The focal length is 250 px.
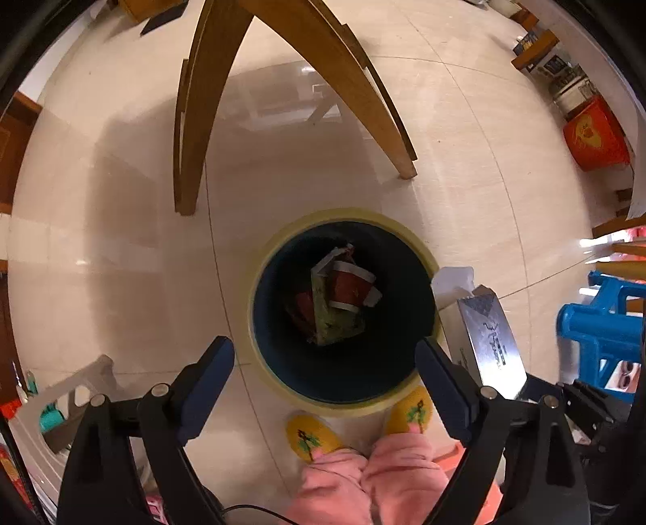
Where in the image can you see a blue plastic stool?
[598, 327]

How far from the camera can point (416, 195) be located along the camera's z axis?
1.687 feet

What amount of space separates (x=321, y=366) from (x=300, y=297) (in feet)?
0.433

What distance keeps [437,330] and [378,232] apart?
136mm

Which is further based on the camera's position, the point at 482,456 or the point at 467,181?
the point at 467,181

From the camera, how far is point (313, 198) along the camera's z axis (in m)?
0.511

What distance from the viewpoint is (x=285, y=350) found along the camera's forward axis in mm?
347

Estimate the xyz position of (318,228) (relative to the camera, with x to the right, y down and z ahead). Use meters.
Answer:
(-0.004, -0.052, 0.284)

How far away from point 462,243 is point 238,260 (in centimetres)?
50.8

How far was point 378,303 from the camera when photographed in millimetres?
451

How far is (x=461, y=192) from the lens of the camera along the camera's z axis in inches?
20.36

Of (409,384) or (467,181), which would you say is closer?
(409,384)

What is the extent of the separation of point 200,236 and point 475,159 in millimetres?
714

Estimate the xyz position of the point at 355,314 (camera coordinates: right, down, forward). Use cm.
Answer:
(6.2, 7.5, 45.3)

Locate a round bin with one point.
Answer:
(265, 355)

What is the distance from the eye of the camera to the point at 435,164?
1.696 ft

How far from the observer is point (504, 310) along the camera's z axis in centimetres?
51.4

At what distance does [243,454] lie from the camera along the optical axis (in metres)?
0.498

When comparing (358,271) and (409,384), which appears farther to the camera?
(358,271)

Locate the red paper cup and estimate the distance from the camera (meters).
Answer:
[349, 287], 0.424 meters
